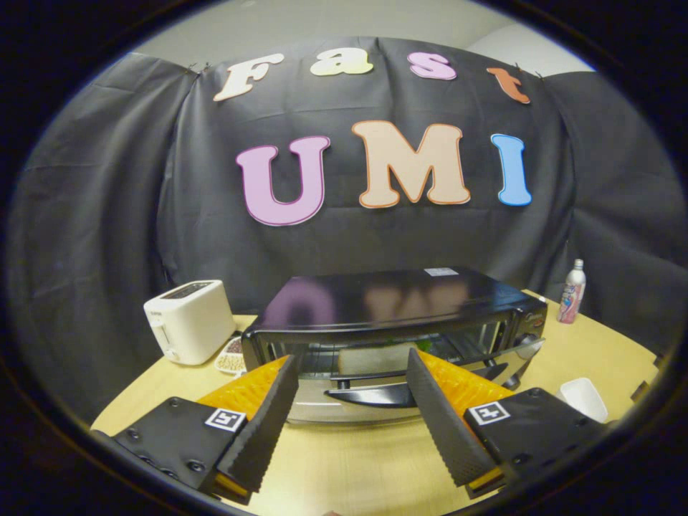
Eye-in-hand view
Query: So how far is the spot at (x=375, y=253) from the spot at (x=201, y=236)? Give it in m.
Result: about 0.578 m
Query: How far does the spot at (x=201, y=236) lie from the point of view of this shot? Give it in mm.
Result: about 684 mm
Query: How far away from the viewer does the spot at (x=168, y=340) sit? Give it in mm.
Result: about 350 mm
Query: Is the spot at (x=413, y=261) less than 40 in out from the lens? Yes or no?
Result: yes
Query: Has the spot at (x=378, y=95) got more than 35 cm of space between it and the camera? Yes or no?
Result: yes
